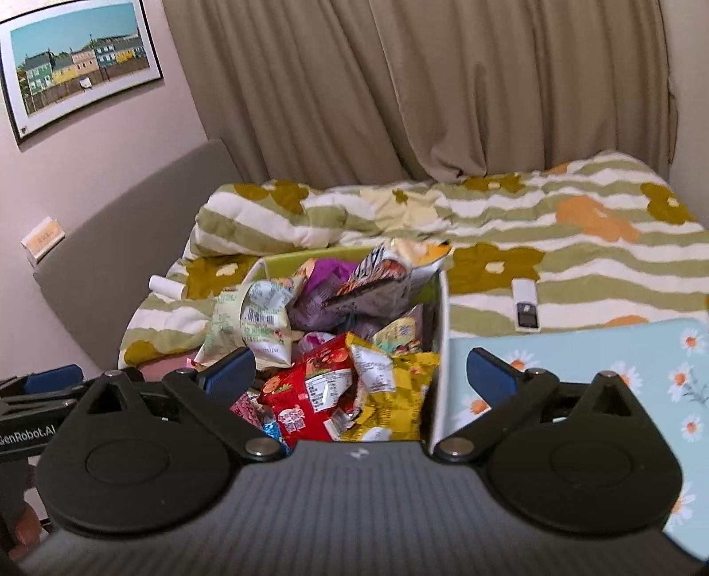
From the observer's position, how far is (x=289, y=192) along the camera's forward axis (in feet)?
3.314

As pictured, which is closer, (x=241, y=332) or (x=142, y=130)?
(x=241, y=332)

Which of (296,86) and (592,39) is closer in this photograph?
(592,39)

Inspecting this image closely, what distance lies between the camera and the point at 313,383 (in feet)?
0.854

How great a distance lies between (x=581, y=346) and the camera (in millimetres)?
356

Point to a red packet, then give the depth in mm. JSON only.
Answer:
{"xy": [310, 386], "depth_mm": 259}

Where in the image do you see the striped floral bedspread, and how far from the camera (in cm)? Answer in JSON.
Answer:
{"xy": [532, 222], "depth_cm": 89.1}

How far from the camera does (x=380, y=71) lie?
43.47 inches

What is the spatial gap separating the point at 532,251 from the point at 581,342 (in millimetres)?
489

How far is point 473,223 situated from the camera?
0.985 meters

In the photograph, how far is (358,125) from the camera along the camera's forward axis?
1332mm

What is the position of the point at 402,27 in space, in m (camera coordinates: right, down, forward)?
(0.156, -0.894, 0.946)

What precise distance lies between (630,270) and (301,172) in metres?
1.450

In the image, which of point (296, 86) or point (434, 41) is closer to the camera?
point (434, 41)

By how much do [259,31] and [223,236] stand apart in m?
0.958

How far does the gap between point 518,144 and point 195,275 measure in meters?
1.306

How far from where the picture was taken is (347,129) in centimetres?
136.4

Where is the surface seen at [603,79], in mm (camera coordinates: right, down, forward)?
(986, -788, 876)

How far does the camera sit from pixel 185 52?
3.838 ft
